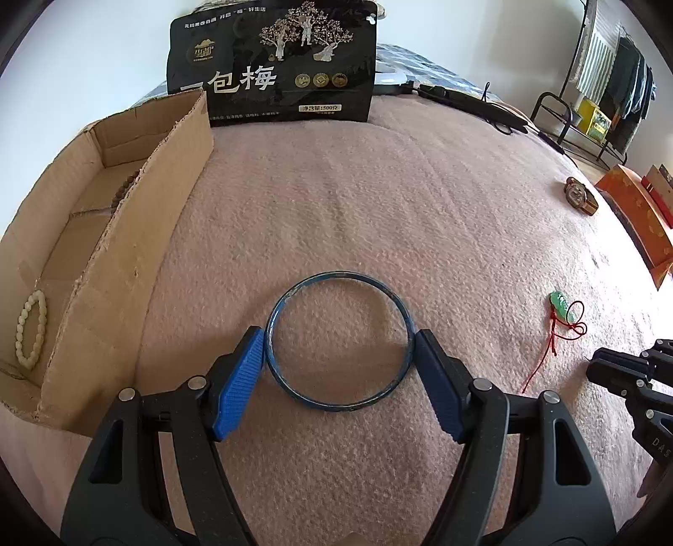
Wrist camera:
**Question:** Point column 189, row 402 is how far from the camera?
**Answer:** In this image, the depth of point column 189, row 402 is roughly 6.2 cm.

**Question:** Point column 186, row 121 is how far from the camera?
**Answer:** In this image, the depth of point column 186, row 121 is roughly 13.3 cm.

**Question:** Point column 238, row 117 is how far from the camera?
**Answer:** In this image, the depth of point column 238, row 117 is roughly 24.4 cm.

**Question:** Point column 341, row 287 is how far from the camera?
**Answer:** In this image, the depth of point column 341, row 287 is roughly 13.8 cm.

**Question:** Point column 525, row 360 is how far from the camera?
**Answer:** In this image, the depth of point column 525, row 360 is roughly 11.5 cm.

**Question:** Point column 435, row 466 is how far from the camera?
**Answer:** In this image, the depth of point column 435, row 466 is roughly 8.5 cm.

